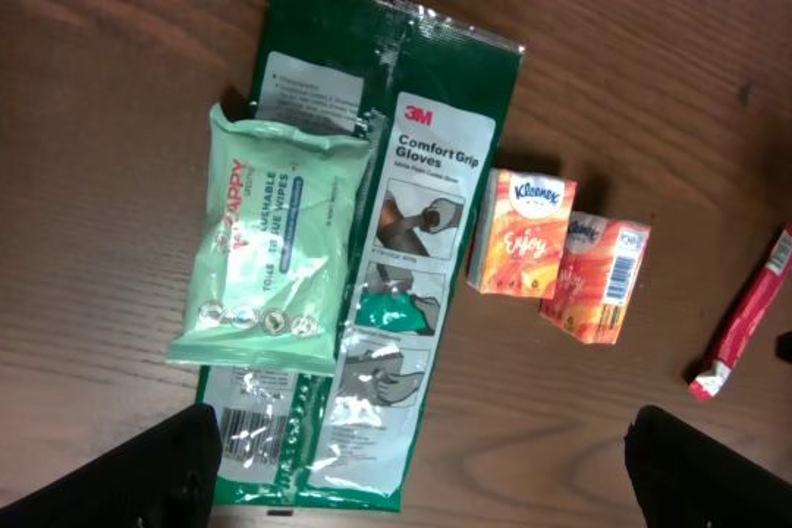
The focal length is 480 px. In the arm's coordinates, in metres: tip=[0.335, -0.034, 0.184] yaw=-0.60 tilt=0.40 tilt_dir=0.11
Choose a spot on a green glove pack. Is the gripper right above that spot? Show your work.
Green glove pack: at (382, 74)
Where the gripper would land: (324, 269)
Gap right in the image ≈ 0.036 m
Gap up in the image ≈ 0.102 m
Image right, in the arm's axes = (cos(yaw), sin(yaw)) = (cos(-0.60), sin(-0.60)) = (0.825, -0.565)
Image up, in the arm's axes = (-sin(yaw), cos(yaw)) = (0.565, 0.825)
Move = gap right × image right + gap up × image up = 0.036 × (0.825, -0.565) + 0.102 × (0.565, 0.825) = (0.087, 0.064) m
Goal = tip + move = (0.335, -0.034) + (0.087, 0.064) = (0.422, 0.030) m
Length of the move = √(0.087² + 0.064²) = 0.108 m
Lined up (within 0.02 m)? 0.108 ≥ 0.02, so no
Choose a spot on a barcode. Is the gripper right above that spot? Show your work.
Barcode: at (251, 430)
Where the gripper would land: (324, 269)
Gap right in the image ≈ -0.043 m
Gap up in the image ≈ -0.097 m
Image right, in the arm's axes = (cos(yaw), sin(yaw)) = (cos(-0.60), sin(-0.60)) = (0.825, -0.565)
Image up, in the arm's axes = (-sin(yaw), cos(yaw)) = (0.565, 0.825)
Move = gap right × image right + gap up × image up = -0.043 × (0.825, -0.565) + (-0.097) × (0.565, 0.825) = (-0.090, -0.056) m
Goal = tip + move = (0.335, -0.034) + (-0.090, -0.056) = (0.245, -0.090) m
Length of the move = √((-0.090)² + (-0.056)²) = 0.106 m
Lined up (within 0.02 m)? 0.106 ≥ 0.02, so no
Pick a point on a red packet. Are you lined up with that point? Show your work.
Red packet: at (728, 351)
Where the gripper would land: (324, 269)
Gap right in the image ≈ 0.310 m
Gap up in the image ≈ -0.087 m
Image right, in the arm's axes = (cos(yaw), sin(yaw)) = (cos(-0.60), sin(-0.60)) = (0.825, -0.565)
Image up, in the arm's axes = (-sin(yaw), cos(yaw)) = (0.565, 0.825)
Move = gap right × image right + gap up × image up = 0.310 × (0.825, -0.565) + (-0.087) × (0.565, 0.825) = (0.207, -0.247) m
Goal = tip + move = (0.335, -0.034) + (0.207, -0.247) = (0.542, -0.281) m
Length of the move = √(0.207² + (-0.247)²) = 0.322 m
Lined up (within 0.02 m)? 0.322 ≥ 0.02, so no
